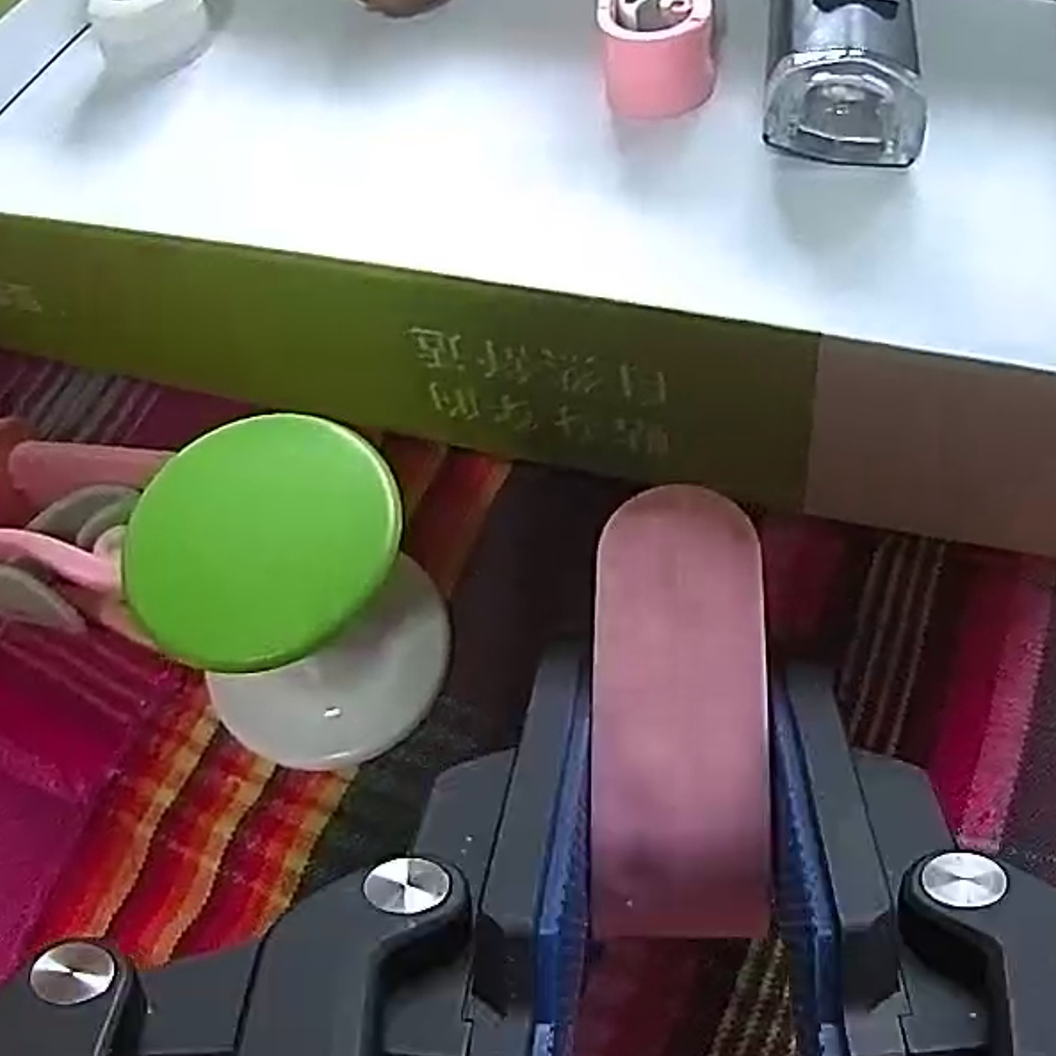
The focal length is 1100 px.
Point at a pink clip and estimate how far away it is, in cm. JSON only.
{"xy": [650, 20], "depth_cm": 20.2}
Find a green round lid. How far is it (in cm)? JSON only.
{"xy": [264, 535], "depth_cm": 11.3}
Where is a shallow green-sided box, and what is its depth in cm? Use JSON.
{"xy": [373, 221], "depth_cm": 18.7}
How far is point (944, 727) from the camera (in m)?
0.12
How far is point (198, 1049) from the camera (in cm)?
6.4
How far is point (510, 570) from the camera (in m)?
0.14
